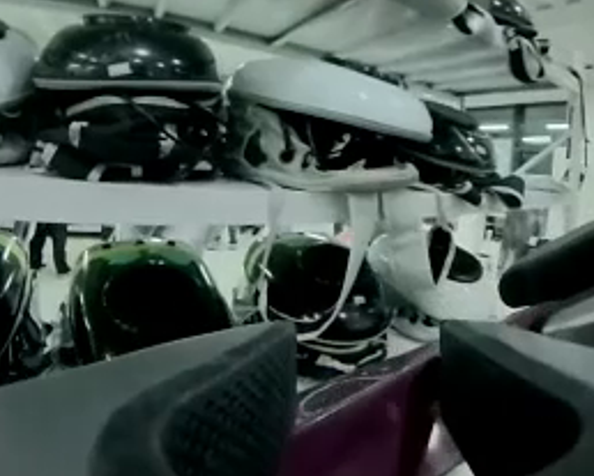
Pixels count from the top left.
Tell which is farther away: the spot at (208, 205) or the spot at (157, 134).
the spot at (208, 205)
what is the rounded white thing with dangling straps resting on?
it's resting on the upper white shelf.
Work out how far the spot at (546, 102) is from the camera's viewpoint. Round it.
approximately 151 in
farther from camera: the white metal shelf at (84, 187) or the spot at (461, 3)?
the spot at (461, 3)
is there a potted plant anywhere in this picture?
no, there's no potted plant in view.
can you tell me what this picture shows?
it shows a white rack holding rounded, shiny helmet-like items with straps, seen past dark gripper fingers with something purple between them.
